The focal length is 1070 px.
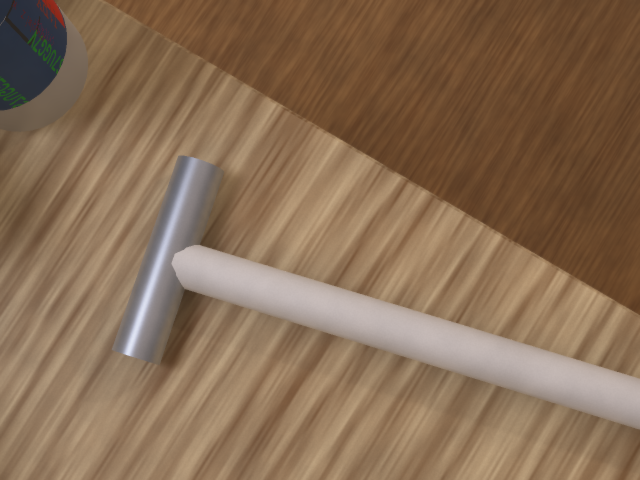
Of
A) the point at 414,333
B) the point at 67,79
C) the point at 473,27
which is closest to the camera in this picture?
the point at 414,333

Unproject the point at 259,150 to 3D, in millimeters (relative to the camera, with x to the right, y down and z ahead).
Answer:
(-34, -50, 597)

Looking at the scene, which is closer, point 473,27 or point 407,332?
point 407,332

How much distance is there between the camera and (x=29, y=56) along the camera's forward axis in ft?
1.752

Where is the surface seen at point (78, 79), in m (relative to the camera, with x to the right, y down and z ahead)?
(-0.136, -0.090, 0.600)

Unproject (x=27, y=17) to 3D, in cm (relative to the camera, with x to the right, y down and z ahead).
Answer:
(-14.1, -10.7, 51.6)

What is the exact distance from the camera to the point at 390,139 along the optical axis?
1.378 meters

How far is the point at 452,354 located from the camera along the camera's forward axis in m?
0.545

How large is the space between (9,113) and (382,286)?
22.2cm

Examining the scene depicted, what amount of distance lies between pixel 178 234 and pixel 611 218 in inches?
35.09

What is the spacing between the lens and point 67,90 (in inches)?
23.33

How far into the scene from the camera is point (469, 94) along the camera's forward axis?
1381mm

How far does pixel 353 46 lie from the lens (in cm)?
140.4

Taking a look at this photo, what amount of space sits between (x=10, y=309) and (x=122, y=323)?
7.3 centimetres

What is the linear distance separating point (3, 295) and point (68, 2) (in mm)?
174

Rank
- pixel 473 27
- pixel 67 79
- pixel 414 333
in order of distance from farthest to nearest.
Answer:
pixel 473 27 > pixel 67 79 > pixel 414 333

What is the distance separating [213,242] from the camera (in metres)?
0.590

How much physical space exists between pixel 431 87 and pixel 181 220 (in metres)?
0.869

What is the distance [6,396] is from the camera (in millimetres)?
583

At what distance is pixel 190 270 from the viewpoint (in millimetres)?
562

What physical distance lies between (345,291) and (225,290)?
0.207 ft

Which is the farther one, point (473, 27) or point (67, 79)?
point (473, 27)

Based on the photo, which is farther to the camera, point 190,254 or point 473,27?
point 473,27
